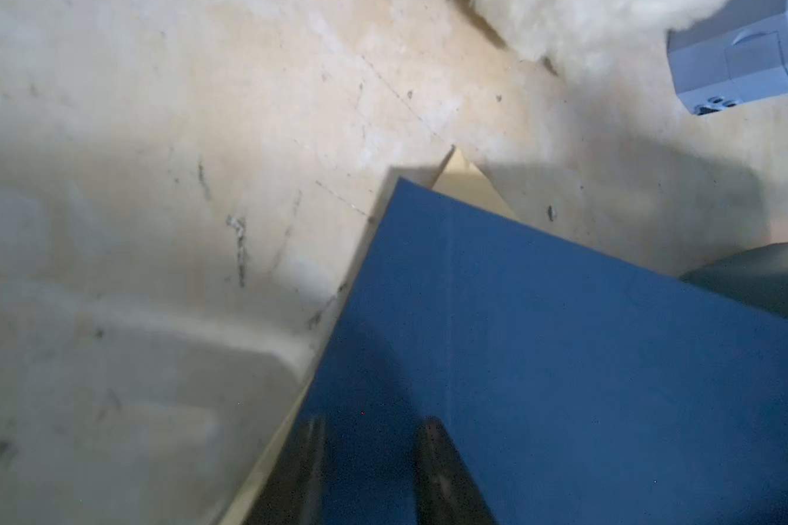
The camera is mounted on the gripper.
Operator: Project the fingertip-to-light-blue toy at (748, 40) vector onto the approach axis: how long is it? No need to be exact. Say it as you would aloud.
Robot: one hundred sixty-nine millimetres
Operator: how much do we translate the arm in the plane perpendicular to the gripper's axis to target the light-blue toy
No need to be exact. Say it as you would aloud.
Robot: right by two hundred four millimetres, up by seventy-one millimetres
